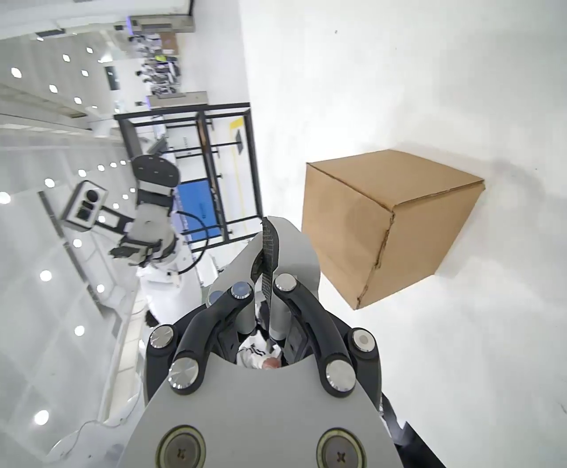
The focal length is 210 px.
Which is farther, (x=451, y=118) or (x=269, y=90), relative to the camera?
(x=269, y=90)

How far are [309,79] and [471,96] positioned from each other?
0.630 ft

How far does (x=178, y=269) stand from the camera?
40.9 centimetres

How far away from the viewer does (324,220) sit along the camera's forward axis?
154 mm

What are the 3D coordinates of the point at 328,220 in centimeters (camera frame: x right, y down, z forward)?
(4.5, -0.8, 14.9)

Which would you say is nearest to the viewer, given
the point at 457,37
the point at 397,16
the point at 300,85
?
the point at 457,37

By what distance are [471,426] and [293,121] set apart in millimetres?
395

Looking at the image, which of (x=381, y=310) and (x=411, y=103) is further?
(x=381, y=310)

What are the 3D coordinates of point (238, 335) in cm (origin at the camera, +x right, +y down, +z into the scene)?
(-1.0, 4.2, 8.7)

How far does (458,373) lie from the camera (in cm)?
16.1

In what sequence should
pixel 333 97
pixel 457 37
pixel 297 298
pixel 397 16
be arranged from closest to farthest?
pixel 297 298 → pixel 457 37 → pixel 397 16 → pixel 333 97

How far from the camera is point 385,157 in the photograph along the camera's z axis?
15.7 cm

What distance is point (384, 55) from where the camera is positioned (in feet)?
0.510

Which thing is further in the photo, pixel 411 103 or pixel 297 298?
pixel 411 103

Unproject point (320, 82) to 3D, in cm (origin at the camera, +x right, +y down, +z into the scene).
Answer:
(6.6, -17.5, 23.7)

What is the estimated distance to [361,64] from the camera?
7.04 inches

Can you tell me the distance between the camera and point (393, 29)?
0.142m

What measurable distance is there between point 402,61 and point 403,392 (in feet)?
1.083

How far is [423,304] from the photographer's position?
0.183m

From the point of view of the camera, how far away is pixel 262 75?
14.70 inches

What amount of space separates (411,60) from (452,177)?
9.2 cm

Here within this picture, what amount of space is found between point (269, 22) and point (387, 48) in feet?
0.812

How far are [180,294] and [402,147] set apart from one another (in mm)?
446
